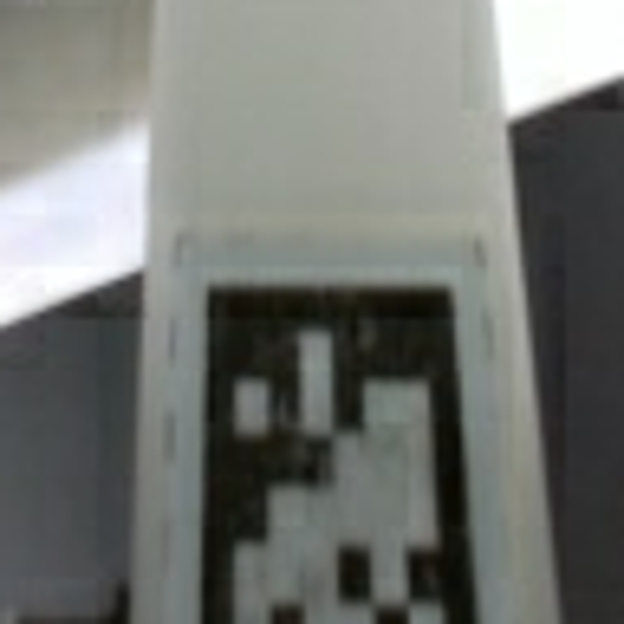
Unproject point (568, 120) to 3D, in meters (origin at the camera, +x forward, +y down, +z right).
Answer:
(0.220, -0.023, 0.055)

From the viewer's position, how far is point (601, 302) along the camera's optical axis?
0.251 m

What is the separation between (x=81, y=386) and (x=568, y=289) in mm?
120

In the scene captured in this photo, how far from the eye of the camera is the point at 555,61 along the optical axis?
6.60 inches

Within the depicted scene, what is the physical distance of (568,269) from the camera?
244 mm

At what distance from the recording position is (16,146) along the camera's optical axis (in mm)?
178

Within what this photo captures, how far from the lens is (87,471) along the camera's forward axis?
0.903ft

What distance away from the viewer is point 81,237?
0.181 meters

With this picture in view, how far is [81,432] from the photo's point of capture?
26.7 cm

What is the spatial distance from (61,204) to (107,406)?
88 mm

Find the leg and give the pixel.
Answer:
[328,347]

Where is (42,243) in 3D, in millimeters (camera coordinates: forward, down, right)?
(181, -7, -48)

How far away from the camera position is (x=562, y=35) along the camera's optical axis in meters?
0.165
